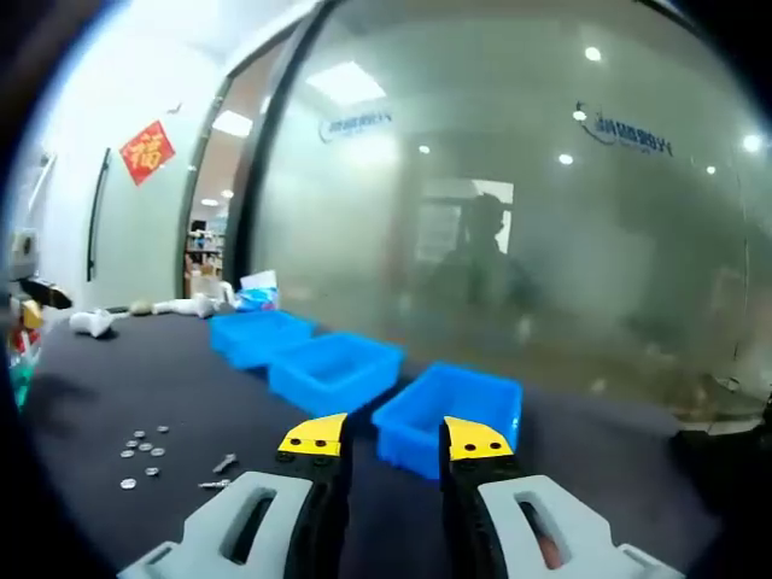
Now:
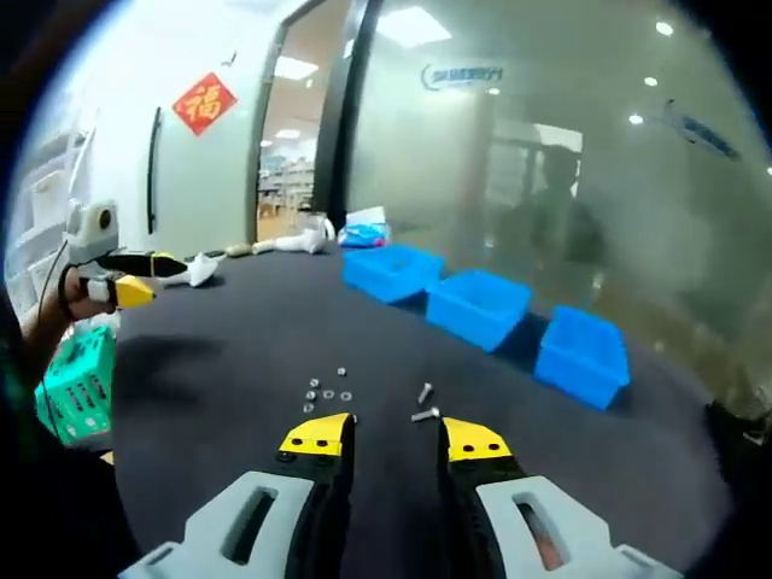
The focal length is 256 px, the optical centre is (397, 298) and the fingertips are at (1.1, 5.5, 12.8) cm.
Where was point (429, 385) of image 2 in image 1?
[232, 456]
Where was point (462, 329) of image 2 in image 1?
[299, 400]
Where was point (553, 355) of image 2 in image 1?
[395, 433]
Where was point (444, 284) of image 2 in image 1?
[295, 350]
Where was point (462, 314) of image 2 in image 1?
[295, 382]
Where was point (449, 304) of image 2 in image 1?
[288, 375]
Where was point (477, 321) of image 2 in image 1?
[311, 393]
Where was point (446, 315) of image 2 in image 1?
[286, 385]
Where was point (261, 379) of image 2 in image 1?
[105, 424]
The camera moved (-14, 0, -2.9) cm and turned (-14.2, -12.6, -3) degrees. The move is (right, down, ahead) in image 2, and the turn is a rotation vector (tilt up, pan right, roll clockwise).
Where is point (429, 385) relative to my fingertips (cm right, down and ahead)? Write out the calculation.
Same point in image 1: (232, 456)
Lens distortion: too large to triangulate
Depth by eye ≈ 23.9 cm
Right of the camera ≈ 3.1 cm
Down from the camera ≈ 8.5 cm
From the fingertips = (right, down, depth) - fingertips = (3.1, 8.5, 23.9) - (1.1, 5.5, 12.8) = (2.0, 3.0, 11.1) cm
Between the fingers? no
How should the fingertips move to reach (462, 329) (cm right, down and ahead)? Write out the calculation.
Same point in image 1: (299, 400)
Lens distortion: too large to triangulate
Depth by eye ≈ 32.7 cm
Right of the camera ≈ 8.5 cm
Down from the camera ≈ 4.2 cm
From the fingertips = (right, down, depth) - fingertips = (8.5, 4.2, 32.7) - (1.1, 5.5, 12.8) = (7.4, -1.3, 19.9) cm
Between the fingers? no
